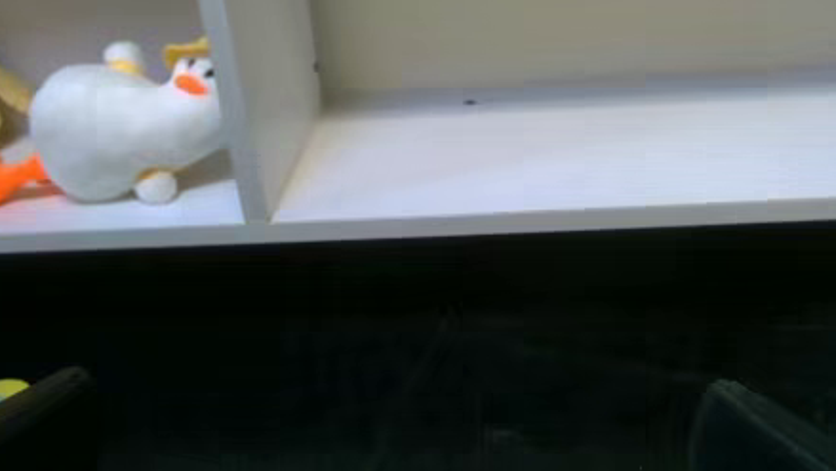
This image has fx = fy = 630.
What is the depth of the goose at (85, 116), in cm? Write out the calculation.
True span ≈ 7.4 cm
Edge pixels: (83, 65), (89, 201)
Span in pixels = √((89 - 83)² + (201 - 65)²) = 136 px
Depth = focal length × true span / span in pixels = 630 × 7.4 / 136 = 34.3 cm
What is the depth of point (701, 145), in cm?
35.8
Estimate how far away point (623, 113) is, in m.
0.410
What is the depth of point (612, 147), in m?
0.365
